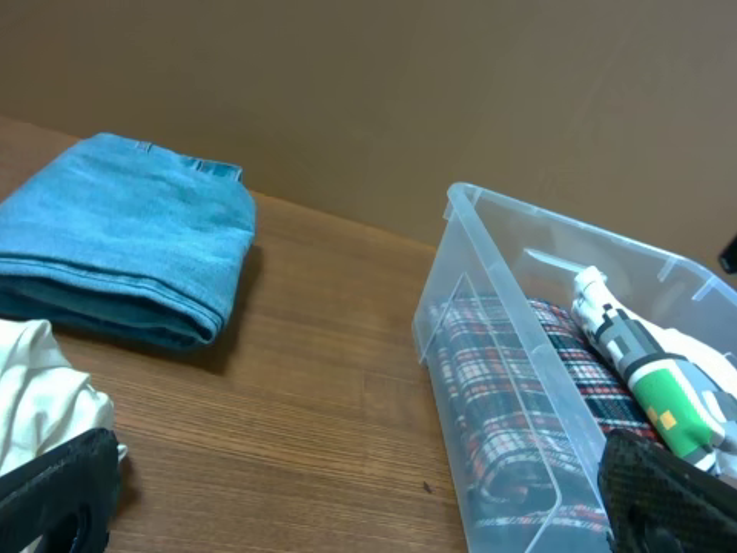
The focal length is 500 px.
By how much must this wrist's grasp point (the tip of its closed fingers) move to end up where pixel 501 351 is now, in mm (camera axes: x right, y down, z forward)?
(74, 7, 177)

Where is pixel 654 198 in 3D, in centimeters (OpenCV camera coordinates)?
(35.5, -9.6, 61.5)

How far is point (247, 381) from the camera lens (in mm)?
338

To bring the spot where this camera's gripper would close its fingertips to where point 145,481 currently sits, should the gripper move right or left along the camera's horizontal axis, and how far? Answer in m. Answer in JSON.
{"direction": "left", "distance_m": 0.114}

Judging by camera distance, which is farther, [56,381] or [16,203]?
[16,203]

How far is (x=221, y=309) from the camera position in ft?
1.091

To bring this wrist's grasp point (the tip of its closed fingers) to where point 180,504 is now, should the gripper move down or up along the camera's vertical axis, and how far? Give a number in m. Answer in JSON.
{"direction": "down", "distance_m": 0.082}

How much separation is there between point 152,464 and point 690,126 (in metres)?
0.633

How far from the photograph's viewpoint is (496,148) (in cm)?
57.6

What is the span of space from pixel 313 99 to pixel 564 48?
269mm

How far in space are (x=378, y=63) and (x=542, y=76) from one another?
17.7 centimetres

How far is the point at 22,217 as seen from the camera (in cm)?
33.6

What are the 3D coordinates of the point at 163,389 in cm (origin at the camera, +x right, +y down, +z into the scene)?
(-12.8, 7.0, 30.9)

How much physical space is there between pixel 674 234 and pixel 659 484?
672 millimetres

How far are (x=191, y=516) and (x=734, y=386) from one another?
35.6 cm

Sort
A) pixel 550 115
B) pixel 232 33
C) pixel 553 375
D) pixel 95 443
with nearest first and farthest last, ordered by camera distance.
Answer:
pixel 95 443
pixel 553 375
pixel 232 33
pixel 550 115

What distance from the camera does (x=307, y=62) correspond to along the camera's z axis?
1.713 feet

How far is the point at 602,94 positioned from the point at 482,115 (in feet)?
0.434

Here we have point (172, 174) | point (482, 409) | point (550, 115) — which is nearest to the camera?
point (482, 409)

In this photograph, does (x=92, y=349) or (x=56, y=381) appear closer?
(x=56, y=381)

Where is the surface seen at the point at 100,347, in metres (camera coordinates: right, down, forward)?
(-0.173, 0.046, 0.319)

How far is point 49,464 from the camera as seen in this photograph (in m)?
0.076

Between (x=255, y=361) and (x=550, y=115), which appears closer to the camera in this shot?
(x=255, y=361)

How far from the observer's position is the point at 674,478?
7.4 cm

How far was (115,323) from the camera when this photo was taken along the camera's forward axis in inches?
12.78

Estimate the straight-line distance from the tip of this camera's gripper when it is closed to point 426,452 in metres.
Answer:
0.259

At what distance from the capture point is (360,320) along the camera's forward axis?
17.52 inches
